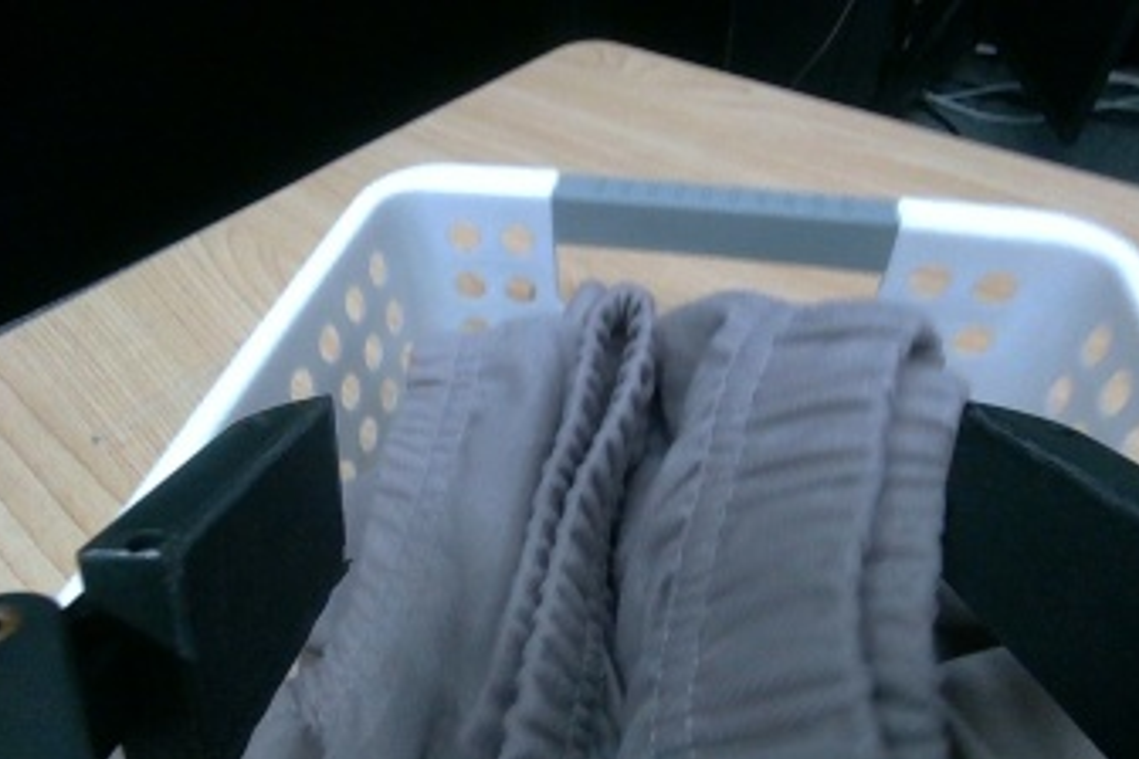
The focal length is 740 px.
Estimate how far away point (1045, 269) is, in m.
0.158
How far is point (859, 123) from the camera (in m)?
0.349
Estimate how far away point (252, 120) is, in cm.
108.8
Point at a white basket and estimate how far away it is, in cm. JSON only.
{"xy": [1042, 296], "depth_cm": 16.2}
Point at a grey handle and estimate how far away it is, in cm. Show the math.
Location: (754, 225)
Opposite edges: (553, 208), (894, 236)
Size in the image = √((894 - 553)² + (236 - 208)²) = 342 px
Physical size ≈ 7.9 cm
Distance from the camera = focal length × physical size / size in the image = 740 × 7.9 / 342 = 17.1 cm
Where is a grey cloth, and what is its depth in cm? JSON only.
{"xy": [622, 432], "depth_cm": 10.3}
